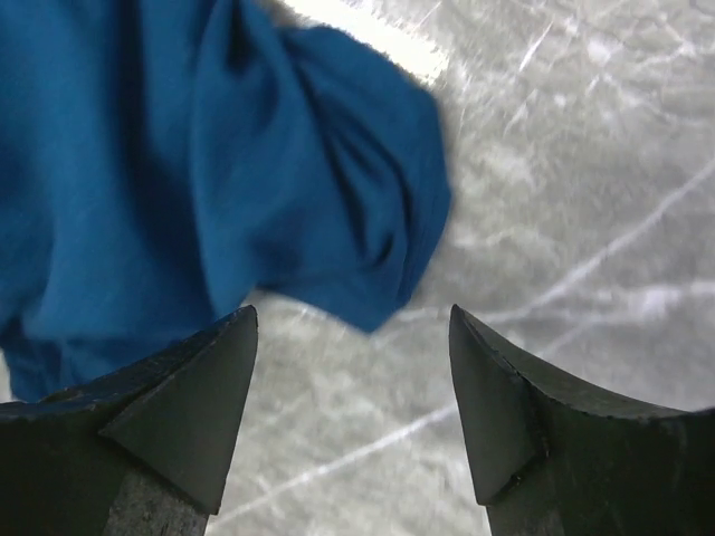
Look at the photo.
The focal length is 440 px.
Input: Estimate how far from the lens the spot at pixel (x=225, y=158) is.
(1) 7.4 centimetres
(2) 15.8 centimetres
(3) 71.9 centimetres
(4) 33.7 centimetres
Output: 2
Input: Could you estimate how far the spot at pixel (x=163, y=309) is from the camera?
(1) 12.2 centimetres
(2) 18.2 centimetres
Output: 2
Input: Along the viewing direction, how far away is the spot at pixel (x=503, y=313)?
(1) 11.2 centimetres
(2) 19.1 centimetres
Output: 2
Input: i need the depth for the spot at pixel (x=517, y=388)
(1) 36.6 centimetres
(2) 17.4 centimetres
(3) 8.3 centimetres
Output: 3
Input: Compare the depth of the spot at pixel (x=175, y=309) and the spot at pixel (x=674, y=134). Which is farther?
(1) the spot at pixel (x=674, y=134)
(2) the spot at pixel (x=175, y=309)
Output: 2
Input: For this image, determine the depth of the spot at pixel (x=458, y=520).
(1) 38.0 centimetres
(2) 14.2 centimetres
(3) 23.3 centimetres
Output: 3
